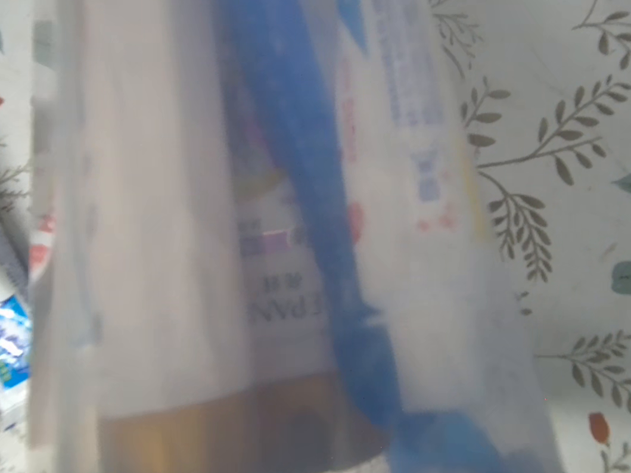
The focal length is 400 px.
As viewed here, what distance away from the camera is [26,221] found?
147mm

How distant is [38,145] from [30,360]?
0.07 metres

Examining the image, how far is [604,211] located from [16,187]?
208 millimetres

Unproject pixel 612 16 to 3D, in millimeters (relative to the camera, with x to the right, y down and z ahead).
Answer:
(108, -74, 140)

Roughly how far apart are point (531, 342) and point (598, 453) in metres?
0.04

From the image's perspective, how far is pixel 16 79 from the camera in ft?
0.49

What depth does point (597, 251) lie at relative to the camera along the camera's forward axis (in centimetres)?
13.5

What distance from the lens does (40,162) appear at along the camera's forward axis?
14.8 centimetres

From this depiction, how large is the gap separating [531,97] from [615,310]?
2.97 inches

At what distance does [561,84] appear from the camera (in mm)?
139

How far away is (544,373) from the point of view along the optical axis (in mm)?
134

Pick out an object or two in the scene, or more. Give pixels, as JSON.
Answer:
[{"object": "blue brush handle", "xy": [294, 138]}]

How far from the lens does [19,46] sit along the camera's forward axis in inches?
5.97

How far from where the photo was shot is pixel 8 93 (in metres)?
0.15

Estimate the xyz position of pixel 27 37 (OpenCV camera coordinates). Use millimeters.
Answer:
(-104, -67, 152)
